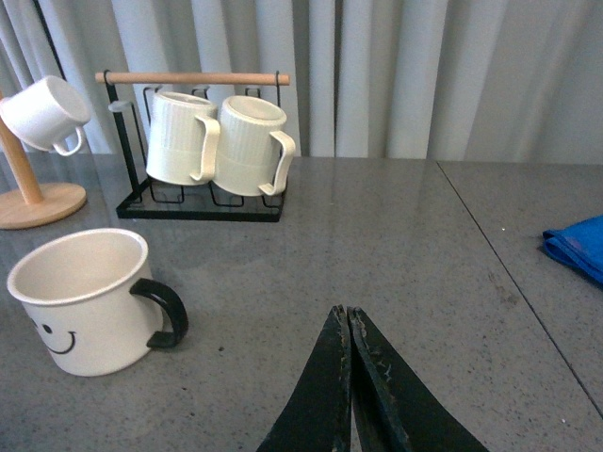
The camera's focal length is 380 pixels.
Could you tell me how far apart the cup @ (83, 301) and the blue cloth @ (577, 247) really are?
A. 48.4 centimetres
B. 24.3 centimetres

A.

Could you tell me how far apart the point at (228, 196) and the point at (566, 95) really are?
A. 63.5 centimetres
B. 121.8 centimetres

A.

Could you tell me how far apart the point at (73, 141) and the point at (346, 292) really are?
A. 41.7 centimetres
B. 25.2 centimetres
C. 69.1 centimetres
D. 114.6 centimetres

A.

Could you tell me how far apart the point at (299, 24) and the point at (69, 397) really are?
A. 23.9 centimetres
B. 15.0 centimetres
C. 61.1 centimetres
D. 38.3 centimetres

C.

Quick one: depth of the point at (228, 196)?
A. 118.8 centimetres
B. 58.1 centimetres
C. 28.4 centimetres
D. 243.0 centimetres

B.

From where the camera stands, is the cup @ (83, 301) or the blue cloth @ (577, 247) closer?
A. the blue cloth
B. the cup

B.

